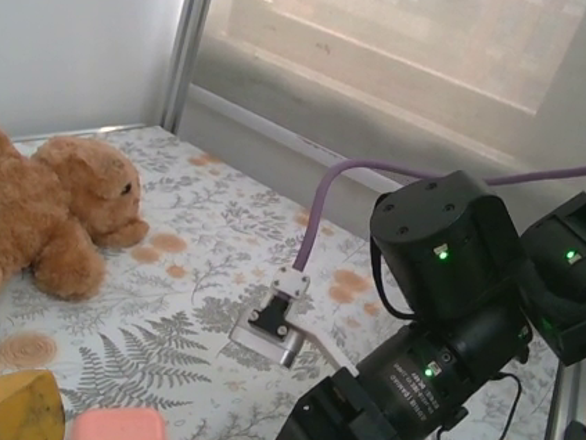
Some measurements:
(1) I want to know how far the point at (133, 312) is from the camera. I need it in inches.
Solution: roughly 19.6 inches
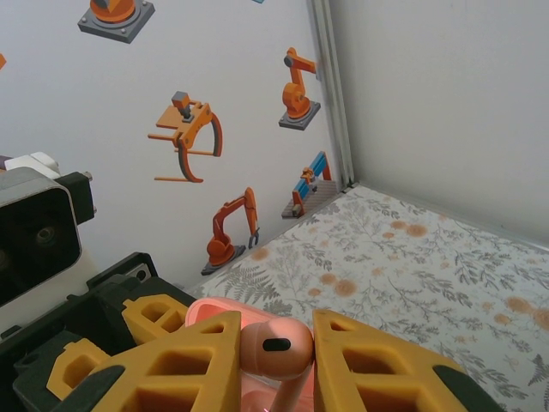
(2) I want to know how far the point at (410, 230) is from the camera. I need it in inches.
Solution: roughly 27.3 inches
